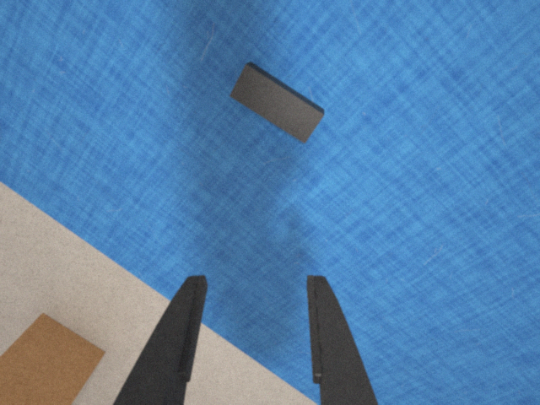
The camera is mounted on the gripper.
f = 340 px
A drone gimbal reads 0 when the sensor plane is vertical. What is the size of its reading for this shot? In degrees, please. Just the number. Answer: 61
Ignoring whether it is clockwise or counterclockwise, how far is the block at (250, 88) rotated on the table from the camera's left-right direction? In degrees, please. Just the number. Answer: 31
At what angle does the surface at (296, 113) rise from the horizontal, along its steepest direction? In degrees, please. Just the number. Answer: 0
